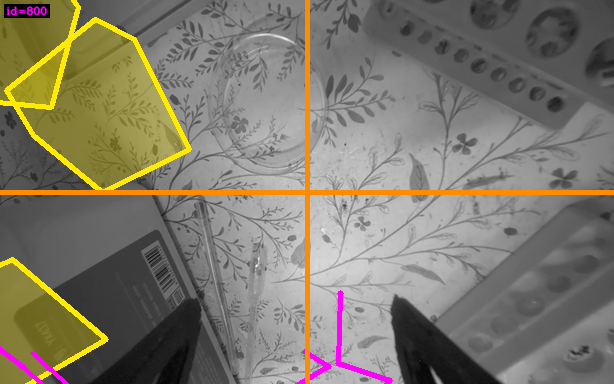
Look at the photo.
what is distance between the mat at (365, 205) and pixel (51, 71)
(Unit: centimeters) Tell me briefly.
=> Roughly 30.2 centimetres.
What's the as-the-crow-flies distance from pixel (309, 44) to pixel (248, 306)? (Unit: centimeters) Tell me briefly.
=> That's roughly 23.3 centimetres.
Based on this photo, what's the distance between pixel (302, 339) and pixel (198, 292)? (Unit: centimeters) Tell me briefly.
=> It's about 12.2 centimetres.
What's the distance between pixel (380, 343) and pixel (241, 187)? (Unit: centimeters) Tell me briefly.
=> Straight line: 18.7 centimetres.
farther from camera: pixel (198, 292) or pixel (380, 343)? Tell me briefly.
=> The more distant is pixel (198, 292).
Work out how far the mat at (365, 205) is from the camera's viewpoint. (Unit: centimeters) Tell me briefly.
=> Roughly 17.3 centimetres.
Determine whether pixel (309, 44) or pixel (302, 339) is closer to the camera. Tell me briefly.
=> It looks like pixel (309, 44) is nearer.
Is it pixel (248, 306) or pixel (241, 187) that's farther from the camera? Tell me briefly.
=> Pixel (248, 306).
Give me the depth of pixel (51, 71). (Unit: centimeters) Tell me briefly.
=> Somewhere near 19.6 centimetres.
